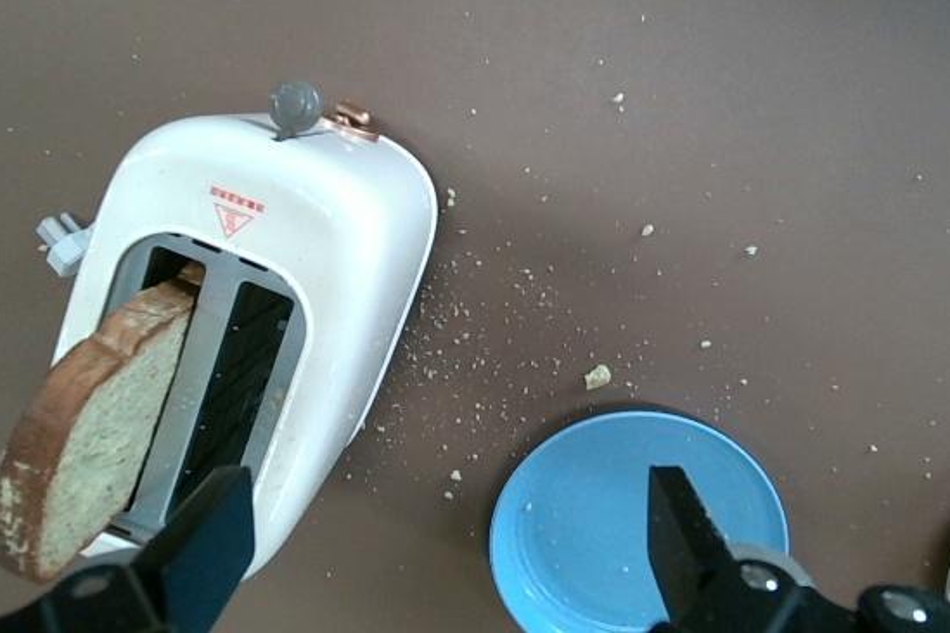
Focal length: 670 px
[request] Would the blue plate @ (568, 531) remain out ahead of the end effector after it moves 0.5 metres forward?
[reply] no
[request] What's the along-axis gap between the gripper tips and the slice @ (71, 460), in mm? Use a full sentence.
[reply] The gripper's remaining advance to be level with the slice @ (71, 460) is 75 millimetres.
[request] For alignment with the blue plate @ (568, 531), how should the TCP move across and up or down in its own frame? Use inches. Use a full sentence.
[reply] The sideways and vertical offset from the gripper's axis to the blue plate @ (568, 531) is 2.4 inches right and 7.0 inches down.
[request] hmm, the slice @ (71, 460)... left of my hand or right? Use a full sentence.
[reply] With respect to the fingers, the slice @ (71, 460) is located on the left.
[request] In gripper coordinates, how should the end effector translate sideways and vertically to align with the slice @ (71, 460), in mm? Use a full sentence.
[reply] In the end effector's frame, pointing the fingers straight at the slice @ (71, 460) calls for a shift of 144 millimetres left and 29 millimetres down.
